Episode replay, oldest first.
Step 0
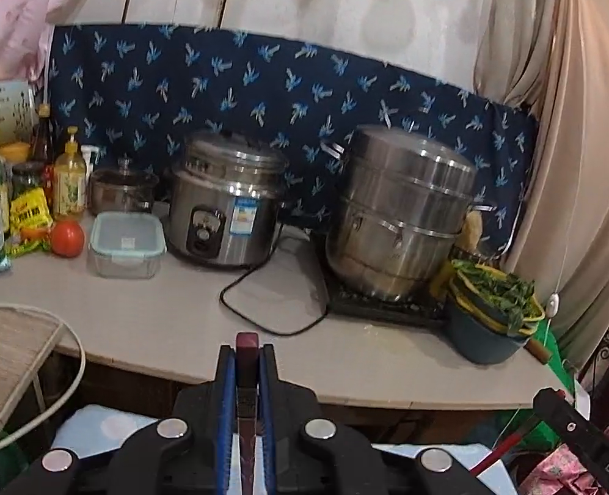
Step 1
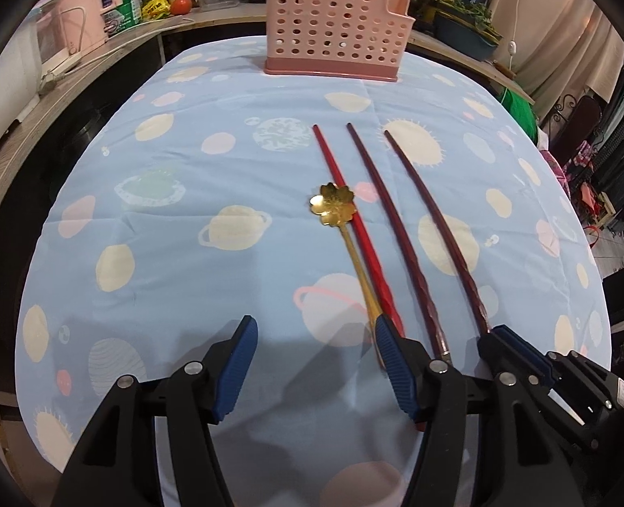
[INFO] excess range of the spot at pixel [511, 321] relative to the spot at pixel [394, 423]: 2.9 cm.
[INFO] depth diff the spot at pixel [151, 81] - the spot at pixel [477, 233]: 8.4 cm.
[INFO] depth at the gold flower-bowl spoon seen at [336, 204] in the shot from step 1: 15.1 cm.
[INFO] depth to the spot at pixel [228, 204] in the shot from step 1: 15.4 cm.
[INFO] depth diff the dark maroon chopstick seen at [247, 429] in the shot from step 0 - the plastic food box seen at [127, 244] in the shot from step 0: -51.8 cm.
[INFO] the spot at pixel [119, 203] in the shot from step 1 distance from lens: 14.7 cm.
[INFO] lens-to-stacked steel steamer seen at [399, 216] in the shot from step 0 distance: 66.8 cm.
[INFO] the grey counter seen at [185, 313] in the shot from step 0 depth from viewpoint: 60.8 cm.
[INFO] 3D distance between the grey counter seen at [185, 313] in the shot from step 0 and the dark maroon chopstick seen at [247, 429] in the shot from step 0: 52.6 cm.
